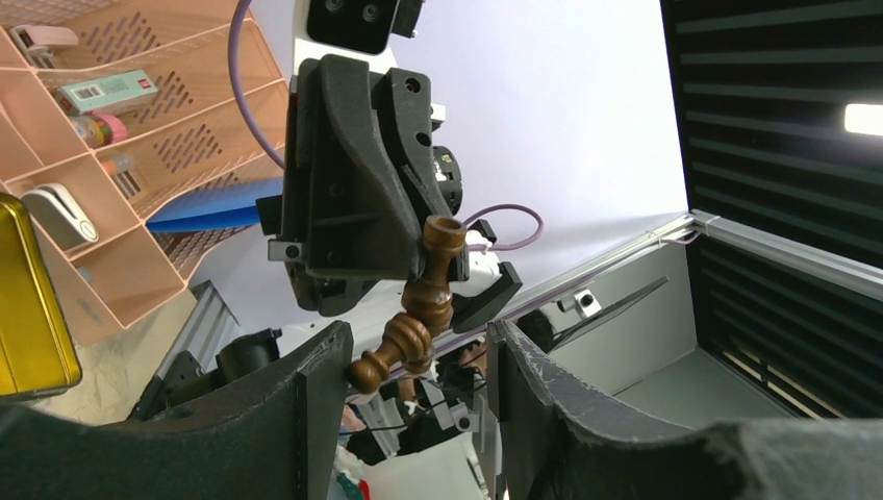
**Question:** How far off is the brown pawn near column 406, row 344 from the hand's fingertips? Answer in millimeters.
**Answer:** 8 mm

